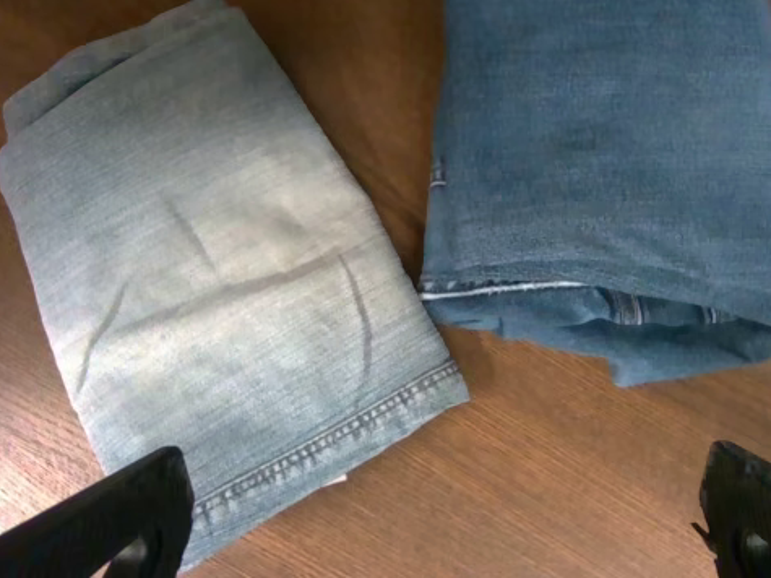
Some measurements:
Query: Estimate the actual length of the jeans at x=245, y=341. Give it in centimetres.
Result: 23.8 cm
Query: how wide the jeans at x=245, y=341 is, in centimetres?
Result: 16.0 cm
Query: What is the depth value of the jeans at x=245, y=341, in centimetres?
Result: 24.6 cm
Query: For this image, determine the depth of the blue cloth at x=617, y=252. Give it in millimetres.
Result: 241 mm
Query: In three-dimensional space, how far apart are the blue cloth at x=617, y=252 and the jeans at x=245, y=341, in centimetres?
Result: 17.7 cm
